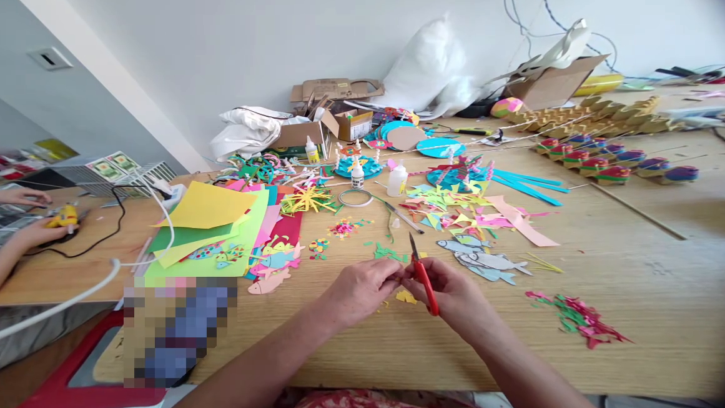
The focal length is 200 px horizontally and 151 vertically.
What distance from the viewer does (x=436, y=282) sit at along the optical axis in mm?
275

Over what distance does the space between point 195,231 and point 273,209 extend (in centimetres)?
20.0

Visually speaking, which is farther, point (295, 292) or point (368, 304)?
point (295, 292)

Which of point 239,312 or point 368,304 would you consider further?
point 239,312

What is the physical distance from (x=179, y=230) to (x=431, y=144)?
83.7cm

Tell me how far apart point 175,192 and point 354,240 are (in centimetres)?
61.2

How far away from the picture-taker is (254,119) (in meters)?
0.556

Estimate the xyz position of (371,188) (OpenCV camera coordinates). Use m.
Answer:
(0.022, -0.058, 0.560)

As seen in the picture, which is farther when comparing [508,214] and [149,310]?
[508,214]

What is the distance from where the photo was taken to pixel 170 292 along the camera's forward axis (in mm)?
277

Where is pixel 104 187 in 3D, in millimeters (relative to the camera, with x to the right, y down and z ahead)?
(-842, -69, 479)

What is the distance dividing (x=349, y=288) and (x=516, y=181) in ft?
1.842

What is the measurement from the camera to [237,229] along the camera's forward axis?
42.0cm

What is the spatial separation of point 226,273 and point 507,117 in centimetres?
122.0

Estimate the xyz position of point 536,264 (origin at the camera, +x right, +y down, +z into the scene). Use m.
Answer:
(0.274, 0.130, 0.391)

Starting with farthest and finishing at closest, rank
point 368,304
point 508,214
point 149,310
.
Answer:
point 508,214
point 149,310
point 368,304

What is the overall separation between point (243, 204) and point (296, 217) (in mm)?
170

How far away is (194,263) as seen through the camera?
0.346m

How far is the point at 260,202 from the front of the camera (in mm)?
492

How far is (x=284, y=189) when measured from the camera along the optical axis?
54.7 centimetres

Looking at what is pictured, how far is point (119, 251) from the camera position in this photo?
14.61 inches

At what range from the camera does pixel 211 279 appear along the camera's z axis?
0.308 m

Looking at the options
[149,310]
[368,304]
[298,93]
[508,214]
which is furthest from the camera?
[298,93]
